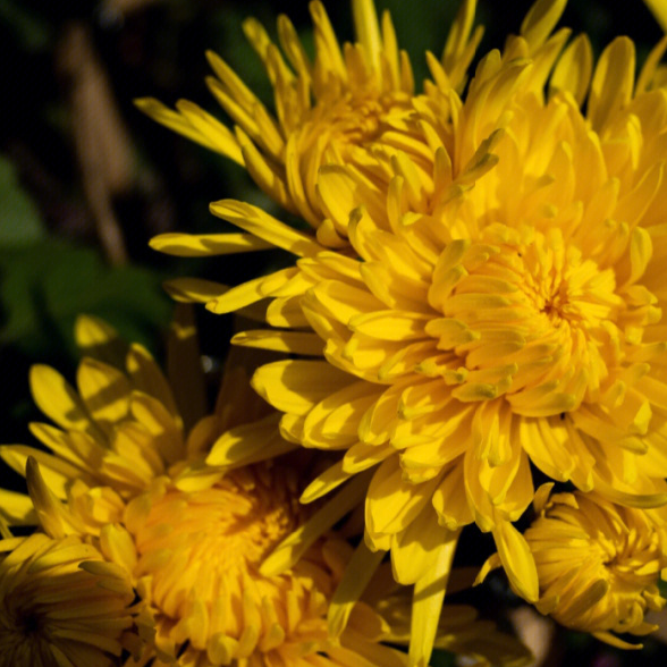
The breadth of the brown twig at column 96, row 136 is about 0.8 centimeters.
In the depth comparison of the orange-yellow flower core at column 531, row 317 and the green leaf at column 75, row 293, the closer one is the orange-yellow flower core.
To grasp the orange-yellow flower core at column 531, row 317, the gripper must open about 1.6 centimeters.
